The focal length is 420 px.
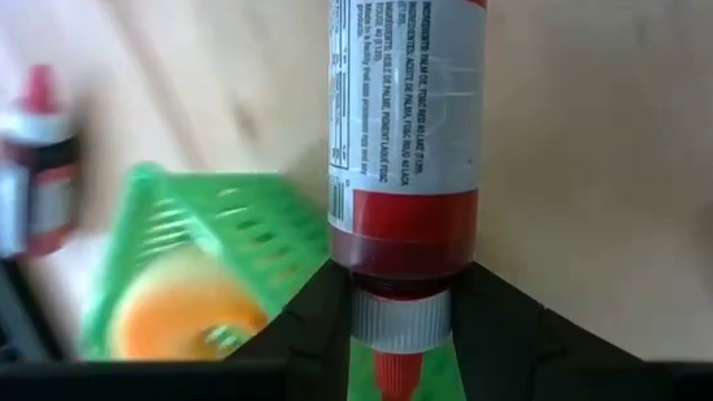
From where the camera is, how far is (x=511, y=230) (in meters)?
0.132

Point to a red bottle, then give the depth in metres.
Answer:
(407, 104), 0.079 metres

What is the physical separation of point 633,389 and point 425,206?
4.8cm

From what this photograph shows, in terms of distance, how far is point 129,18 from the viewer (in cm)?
19.3

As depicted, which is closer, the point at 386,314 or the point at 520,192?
the point at 386,314

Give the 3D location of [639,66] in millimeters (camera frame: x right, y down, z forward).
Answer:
(72, -34, 104)

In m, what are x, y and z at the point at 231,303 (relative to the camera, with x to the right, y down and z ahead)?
(-0.043, 0.035, 0.146)

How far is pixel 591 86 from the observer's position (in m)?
0.110

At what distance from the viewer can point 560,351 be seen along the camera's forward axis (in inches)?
2.37

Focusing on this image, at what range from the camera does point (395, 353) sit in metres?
0.092

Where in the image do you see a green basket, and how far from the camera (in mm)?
(192, 274), 146 mm

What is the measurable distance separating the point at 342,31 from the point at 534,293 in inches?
3.98

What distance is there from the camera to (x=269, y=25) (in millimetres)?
156

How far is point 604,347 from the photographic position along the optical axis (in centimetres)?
6.2

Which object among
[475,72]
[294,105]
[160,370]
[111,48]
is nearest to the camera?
[160,370]

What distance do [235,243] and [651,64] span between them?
0.420 feet

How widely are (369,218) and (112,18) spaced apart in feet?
0.612

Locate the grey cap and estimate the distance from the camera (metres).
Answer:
[396, 322], 0.089 metres

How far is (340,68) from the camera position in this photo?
84 millimetres

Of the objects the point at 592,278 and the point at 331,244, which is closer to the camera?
the point at 331,244
